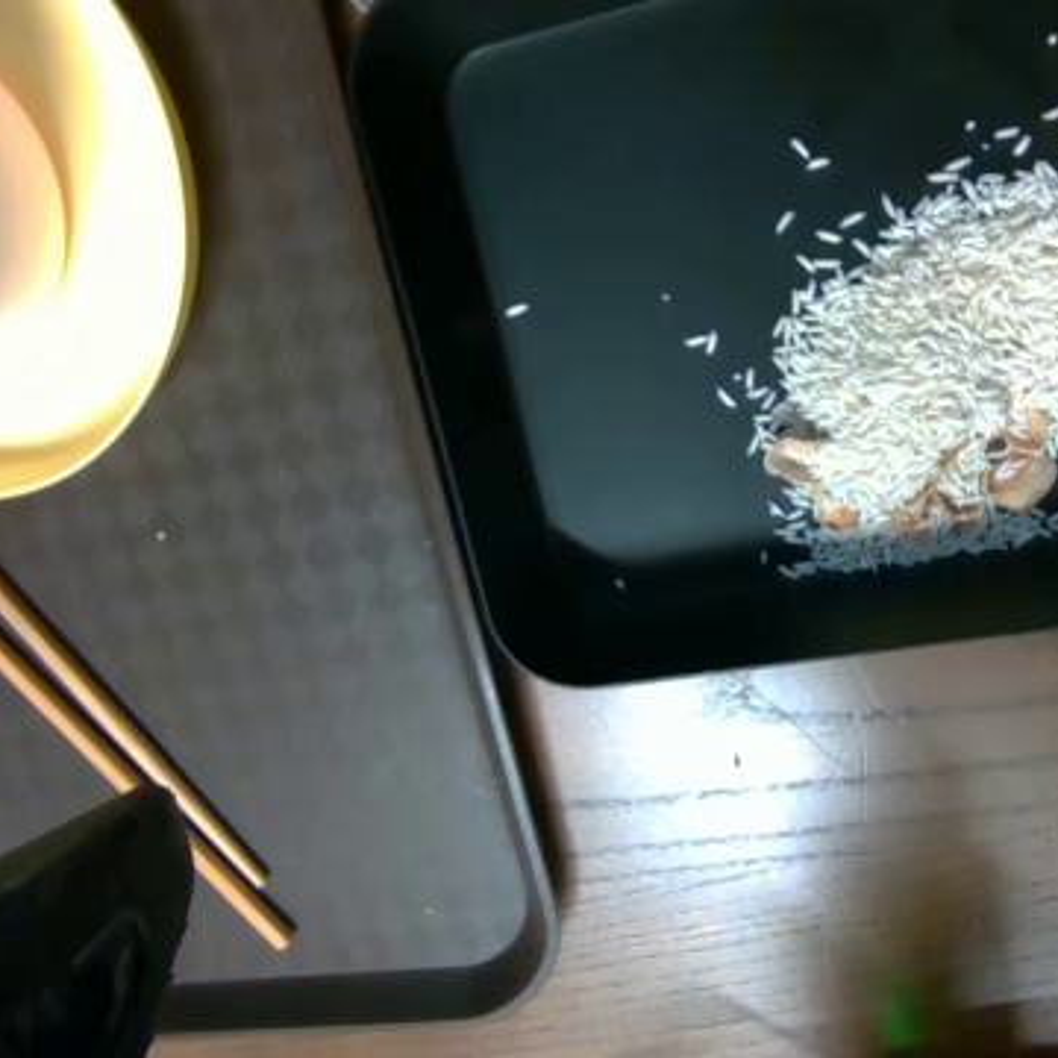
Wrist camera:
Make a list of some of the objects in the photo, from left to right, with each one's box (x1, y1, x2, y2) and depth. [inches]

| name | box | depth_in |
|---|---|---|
| brown nut | [764, 438, 820, 485] | 11.0 |
| brown nut | [985, 456, 1058, 511] | 10.6 |
| brown nut | [1002, 409, 1052, 456] | 10.4 |

